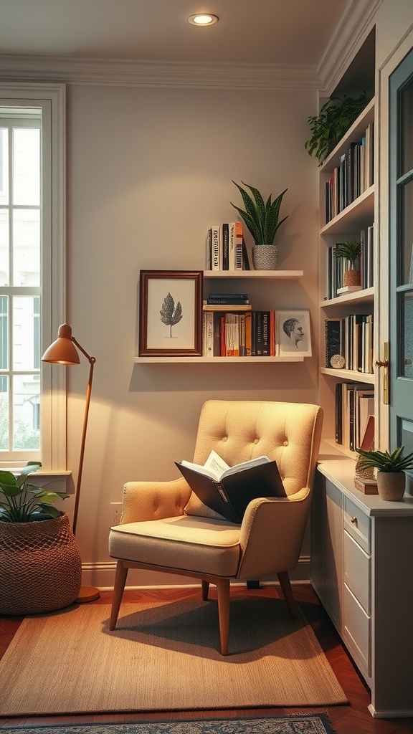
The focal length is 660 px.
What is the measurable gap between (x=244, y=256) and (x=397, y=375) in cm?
136

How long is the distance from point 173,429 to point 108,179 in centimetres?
139

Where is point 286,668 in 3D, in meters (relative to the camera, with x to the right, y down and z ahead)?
(0.31, 1.16, 2.55)

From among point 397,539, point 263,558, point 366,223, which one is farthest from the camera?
point 366,223

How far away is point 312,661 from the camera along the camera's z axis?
103 inches

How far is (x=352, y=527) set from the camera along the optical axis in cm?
254

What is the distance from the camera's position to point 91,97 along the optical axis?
11.6 feet

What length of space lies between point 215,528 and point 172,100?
2243 mm

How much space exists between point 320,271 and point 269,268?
345mm

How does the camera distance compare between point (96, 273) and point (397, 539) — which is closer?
point (397, 539)

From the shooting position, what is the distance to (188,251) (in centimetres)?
358

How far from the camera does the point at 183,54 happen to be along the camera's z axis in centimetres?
338

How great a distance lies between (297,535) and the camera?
9.78ft

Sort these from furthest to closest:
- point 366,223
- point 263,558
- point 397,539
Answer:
point 366,223 > point 263,558 > point 397,539

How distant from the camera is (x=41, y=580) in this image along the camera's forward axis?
10.1ft

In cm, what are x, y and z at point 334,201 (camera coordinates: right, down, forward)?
(66, -85, 340)

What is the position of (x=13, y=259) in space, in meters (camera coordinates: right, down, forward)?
(-1.05, -0.59, 3.61)

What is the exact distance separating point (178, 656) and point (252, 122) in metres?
2.69

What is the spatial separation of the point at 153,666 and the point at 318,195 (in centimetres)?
250

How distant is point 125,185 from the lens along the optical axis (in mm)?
3551

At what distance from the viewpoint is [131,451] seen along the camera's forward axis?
11.8 ft

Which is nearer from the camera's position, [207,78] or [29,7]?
[29,7]

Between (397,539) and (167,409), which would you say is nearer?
(397,539)
